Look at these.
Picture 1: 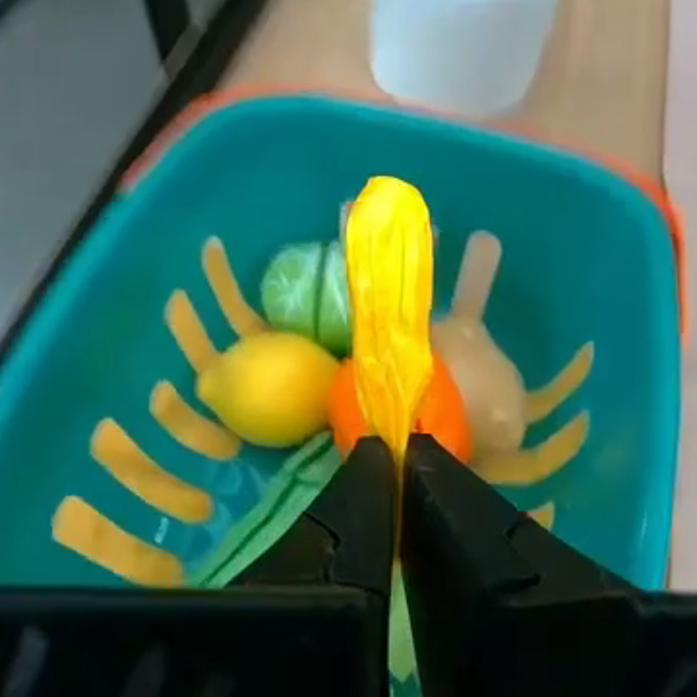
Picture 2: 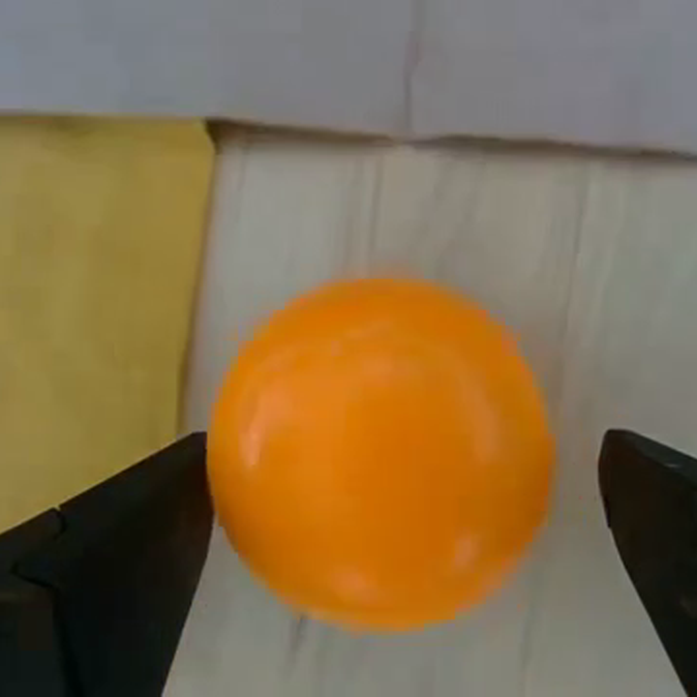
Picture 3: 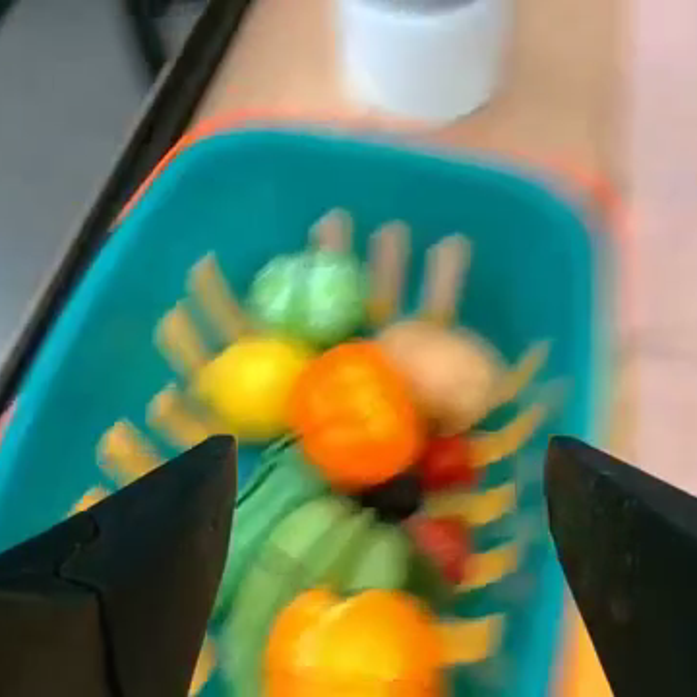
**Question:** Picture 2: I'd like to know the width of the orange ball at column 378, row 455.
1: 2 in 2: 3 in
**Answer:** 1

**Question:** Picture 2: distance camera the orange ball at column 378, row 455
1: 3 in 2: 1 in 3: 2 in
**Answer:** 1

